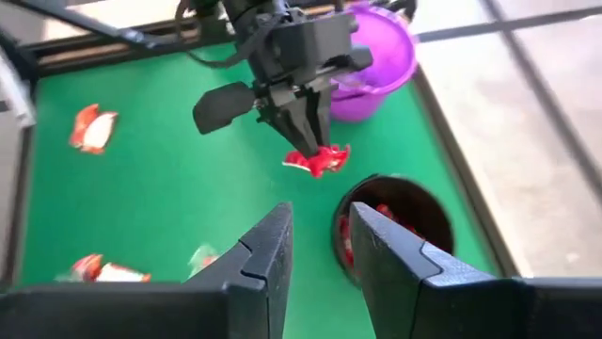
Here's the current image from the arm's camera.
<question>Distance from camera: which is greater, the spot at pixel x=587, y=120 or the spot at pixel x=186, y=156?</question>
<answer>The spot at pixel x=587, y=120.</answer>
<question>Please compare the spot at pixel x=514, y=88 and the spot at pixel x=289, y=57 and say which is nearer to the camera.</question>
<answer>The spot at pixel x=289, y=57.</answer>
<question>Depth estimate for the spot at pixel x=355, y=146, please. In centimetres, please. Round it. Don't use digits.</question>
<answer>Fifty-four centimetres.</answer>
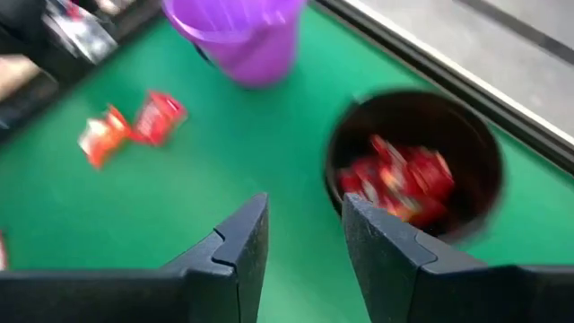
<question>Distance from camera: which is greater, the spot at pixel x=481, y=206 or the spot at pixel x=210, y=160?</question>
<answer>The spot at pixel x=210, y=160.</answer>
<question>Please compare the spot at pixel x=549, y=23 and the spot at pixel x=360, y=201 and say which is nearer to the camera.</question>
<answer>The spot at pixel x=360, y=201.</answer>
<question>Depth estimate for the spot at pixel x=430, y=116, please. In centimetres, please. Round it. Don't use digits.</question>
<answer>Twenty-nine centimetres.</answer>
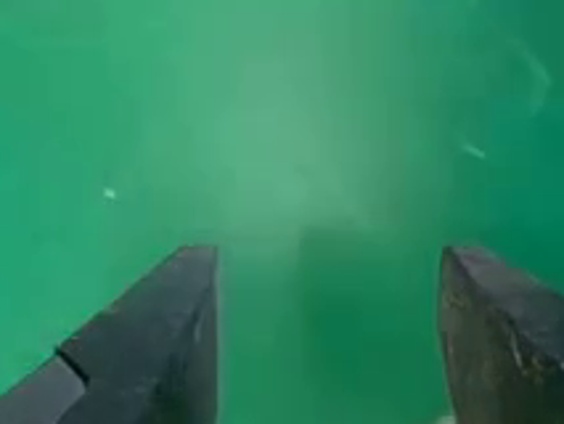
<question>Distance from camera: which is greater, the spot at pixel x=316, y=414 or the spot at pixel x=493, y=308?</question>
<answer>The spot at pixel x=316, y=414.</answer>
<question>Depth estimate for the spot at pixel x=117, y=38, please. In centimetres, please. Round it. Don't use digits.</question>
<answer>Fifteen centimetres.</answer>
